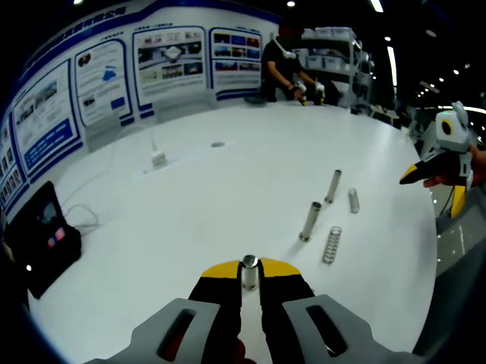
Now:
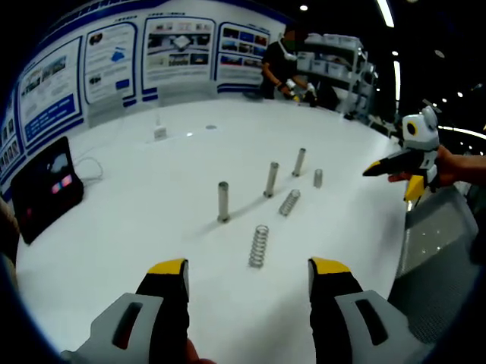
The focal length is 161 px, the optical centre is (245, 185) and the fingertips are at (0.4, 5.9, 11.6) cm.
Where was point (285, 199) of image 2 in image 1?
[326, 242]
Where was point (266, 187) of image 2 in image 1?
[304, 229]
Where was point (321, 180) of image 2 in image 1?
[357, 202]
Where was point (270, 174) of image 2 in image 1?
[310, 214]
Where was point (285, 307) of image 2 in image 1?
out of view
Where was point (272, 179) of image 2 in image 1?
[312, 220]
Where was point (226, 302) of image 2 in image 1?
out of view
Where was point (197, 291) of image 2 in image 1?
out of view
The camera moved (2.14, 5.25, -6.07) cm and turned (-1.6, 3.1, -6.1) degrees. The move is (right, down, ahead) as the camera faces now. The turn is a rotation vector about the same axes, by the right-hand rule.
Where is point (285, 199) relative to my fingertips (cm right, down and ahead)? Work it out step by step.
In image 1: (326, 242)
Lens distortion: too large to triangulate
Estimated depth ≈ 24.0 cm
Right of the camera ≈ 6.1 cm
Down from the camera ≈ 2.0 cm
Offset = (right, down, depth) - fingertips = (6.1, 2.0, 24.0) - (0.4, 5.9, 11.6) = (5.7, -3.9, 12.4) cm
Between the fingers? no
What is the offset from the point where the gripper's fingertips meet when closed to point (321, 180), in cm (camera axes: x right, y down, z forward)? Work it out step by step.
In image 1: (357, 202)
Lens distortion: too large to triangulate
Estimated depth ≈ 29.2 cm
Right of the camera ≈ 14.9 cm
Down from the camera ≈ -1.2 cm
Offset = (right, down, depth) - fingertips = (14.9, -1.2, 29.2) - (0.4, 5.9, 11.6) = (14.5, -7.1, 17.6) cm
Between the fingers? no
